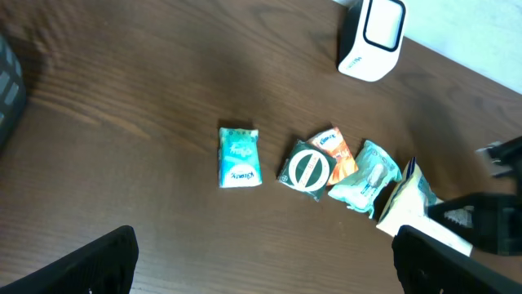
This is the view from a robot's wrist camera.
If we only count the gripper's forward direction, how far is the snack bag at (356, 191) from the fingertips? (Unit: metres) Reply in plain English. Looks like 0.24 metres.
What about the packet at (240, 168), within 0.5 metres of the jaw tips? yes
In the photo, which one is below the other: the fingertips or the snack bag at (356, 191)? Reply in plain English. The fingertips appear below the snack bag at (356, 191) in the photo.
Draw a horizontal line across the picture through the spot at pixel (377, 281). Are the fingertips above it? Yes.
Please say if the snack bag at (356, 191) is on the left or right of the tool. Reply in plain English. Going by the photo, right.
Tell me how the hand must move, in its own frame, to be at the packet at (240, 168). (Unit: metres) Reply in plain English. In the end effector's own frame, reaching the packet at (240, 168) takes a move of 0.03 metres to the left, 0.10 metres down and 0.21 metres forward.
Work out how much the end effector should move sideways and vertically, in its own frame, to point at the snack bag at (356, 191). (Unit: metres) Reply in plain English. Shift 0.13 metres to the right and 0.15 metres down.
